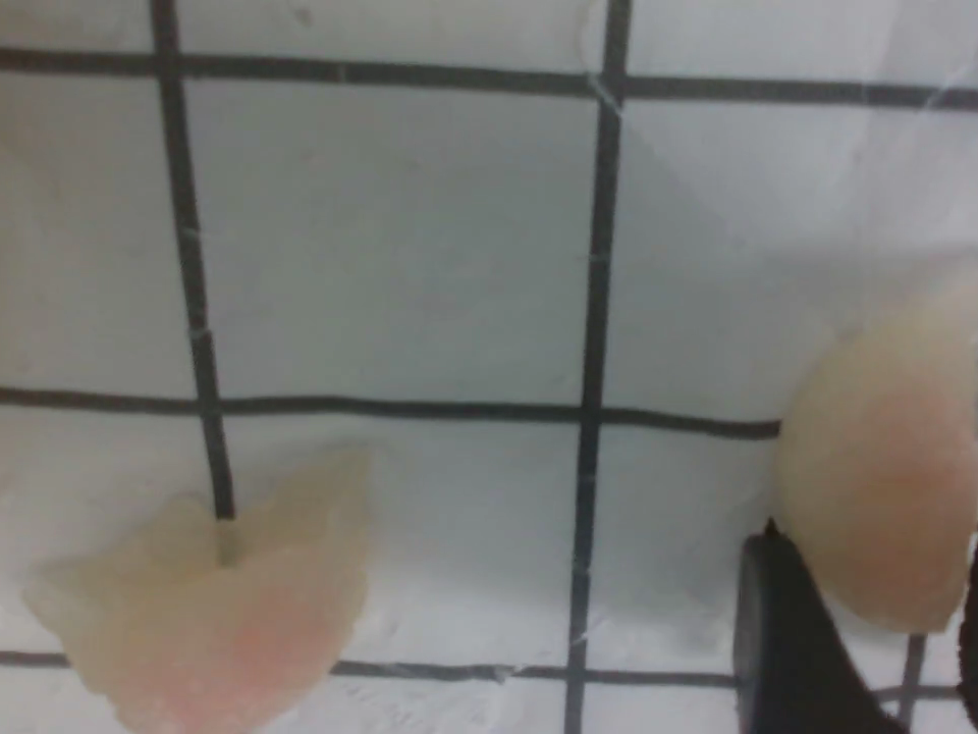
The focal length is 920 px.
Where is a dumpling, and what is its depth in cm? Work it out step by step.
Location: (203, 618)
Endpoints: (85, 684), (367, 533)
Size in the image = √((367 - 85)² + (684 - 533)²) = 320 px
Physical size ≈ 4.4 cm
Distance = focal length × physical size / size in the image = 920 × 4.4 / 320 = 12.7 cm
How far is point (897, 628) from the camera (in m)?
0.120
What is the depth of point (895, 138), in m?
0.106
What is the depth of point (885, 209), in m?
0.109
